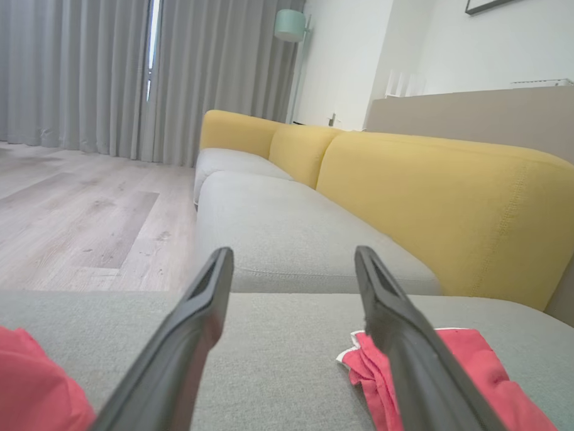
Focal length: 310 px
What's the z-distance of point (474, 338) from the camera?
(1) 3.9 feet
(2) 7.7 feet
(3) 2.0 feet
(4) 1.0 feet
4
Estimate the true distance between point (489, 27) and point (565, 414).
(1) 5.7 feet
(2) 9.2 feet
1
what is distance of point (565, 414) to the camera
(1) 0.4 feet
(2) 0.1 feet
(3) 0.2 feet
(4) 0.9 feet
4
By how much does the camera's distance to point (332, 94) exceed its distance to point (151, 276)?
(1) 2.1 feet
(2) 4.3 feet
2
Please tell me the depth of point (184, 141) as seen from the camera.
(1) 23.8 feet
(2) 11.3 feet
2
